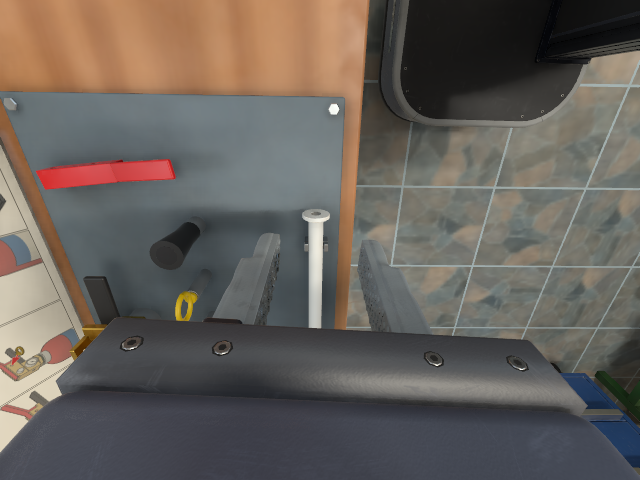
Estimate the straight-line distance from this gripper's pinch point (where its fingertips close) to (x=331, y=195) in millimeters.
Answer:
109

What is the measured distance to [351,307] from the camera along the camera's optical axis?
4.367ft

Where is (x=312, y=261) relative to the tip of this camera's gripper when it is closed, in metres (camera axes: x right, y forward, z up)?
(-0.007, 0.100, -0.013)

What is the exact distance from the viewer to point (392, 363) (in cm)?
6.7

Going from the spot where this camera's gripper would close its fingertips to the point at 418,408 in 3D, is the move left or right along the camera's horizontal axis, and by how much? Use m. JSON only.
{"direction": "right", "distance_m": 0.020}

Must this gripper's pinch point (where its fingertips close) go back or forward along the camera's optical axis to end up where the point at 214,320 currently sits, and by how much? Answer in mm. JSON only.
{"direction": "back", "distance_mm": 75}

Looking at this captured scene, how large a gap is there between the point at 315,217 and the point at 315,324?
0.388ft

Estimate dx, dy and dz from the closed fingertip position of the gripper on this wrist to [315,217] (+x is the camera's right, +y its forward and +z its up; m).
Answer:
(-0.004, 0.078, 0.026)

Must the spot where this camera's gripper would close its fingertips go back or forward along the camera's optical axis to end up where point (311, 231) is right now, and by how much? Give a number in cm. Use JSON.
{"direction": "forward", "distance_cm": 8.7}

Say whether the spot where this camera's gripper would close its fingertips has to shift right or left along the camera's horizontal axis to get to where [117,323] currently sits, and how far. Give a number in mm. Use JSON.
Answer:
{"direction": "left", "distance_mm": 50}

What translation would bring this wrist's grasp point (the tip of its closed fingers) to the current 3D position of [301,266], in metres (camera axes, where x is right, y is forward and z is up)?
(-0.019, 0.130, -0.020)

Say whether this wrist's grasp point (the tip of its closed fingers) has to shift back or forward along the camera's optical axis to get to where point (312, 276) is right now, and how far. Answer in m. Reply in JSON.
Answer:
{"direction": "forward", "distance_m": 0.107}

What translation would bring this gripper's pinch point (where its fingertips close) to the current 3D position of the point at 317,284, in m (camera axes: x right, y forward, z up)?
(-0.002, 0.111, -0.035)

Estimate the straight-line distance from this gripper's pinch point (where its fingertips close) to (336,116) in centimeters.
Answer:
12.8

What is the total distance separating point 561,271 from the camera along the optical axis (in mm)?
1259

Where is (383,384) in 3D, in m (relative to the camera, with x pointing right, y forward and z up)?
(0.014, 0.062, -0.031)

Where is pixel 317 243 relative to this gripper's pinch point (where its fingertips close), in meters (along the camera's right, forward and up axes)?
(-0.002, 0.091, 0.004)

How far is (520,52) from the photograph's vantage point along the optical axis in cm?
68.9
